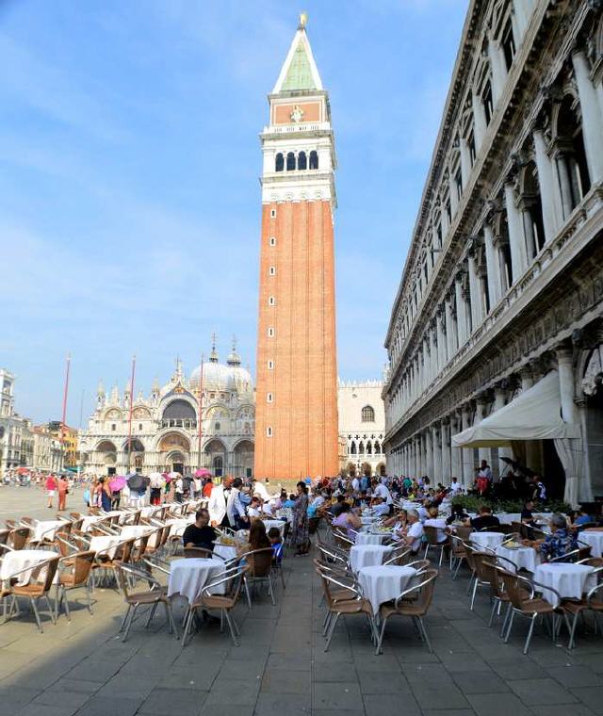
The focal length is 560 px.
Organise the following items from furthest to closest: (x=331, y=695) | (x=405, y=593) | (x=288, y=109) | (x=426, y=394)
1. (x=288, y=109)
2. (x=426, y=394)
3. (x=405, y=593)
4. (x=331, y=695)

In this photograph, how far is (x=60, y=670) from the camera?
5.12 metres

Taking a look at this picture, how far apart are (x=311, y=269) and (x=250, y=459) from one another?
32190 millimetres

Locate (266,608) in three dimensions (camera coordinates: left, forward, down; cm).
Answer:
(49, 766, 344)

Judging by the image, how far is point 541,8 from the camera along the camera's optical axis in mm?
11578

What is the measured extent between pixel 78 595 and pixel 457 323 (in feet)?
56.3

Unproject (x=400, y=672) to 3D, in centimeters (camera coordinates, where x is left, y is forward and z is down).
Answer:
(-91, 513, 289)

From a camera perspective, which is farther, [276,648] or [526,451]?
[526,451]

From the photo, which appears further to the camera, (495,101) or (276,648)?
(495,101)

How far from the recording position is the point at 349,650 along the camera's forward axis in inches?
227

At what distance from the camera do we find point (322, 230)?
56562 mm

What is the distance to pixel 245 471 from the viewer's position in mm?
76688

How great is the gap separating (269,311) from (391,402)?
1482 cm

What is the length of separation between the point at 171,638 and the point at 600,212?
8804 mm

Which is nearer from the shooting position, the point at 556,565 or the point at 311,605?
the point at 556,565

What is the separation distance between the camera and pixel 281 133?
59750mm

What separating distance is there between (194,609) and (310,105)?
209ft

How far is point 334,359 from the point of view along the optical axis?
55594 mm

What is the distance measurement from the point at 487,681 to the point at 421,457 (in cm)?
2788

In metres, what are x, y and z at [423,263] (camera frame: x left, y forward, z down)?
(-6.80, 31.06, -5.27)

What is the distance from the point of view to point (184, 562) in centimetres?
653

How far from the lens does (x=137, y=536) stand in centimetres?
947

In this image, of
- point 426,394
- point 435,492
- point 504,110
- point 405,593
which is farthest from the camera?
point 426,394
